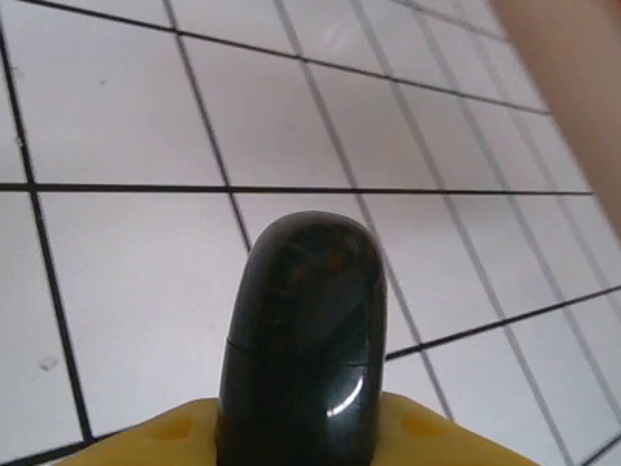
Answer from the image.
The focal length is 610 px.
Input: How much distance separates the camera from pixel [530, 220]?
Output: ~52.8 centimeters
Input: Which one is closer to the lens, pixel [141, 280] or pixel [346, 116], in this image?
Output: Pixel [141, 280]
Input: Depth to pixel [363, 369], please.
Output: ~7.3 centimeters
Input: Under 4 centimeters from the camera, pixel [237, 431]?
Output: No
Input: Tell me if pixel [25, 163] is nearer to the camera than 10 centimeters.
Output: No
Input: Distance of pixel [295, 92] from the lens?
Output: ~38.2 centimeters
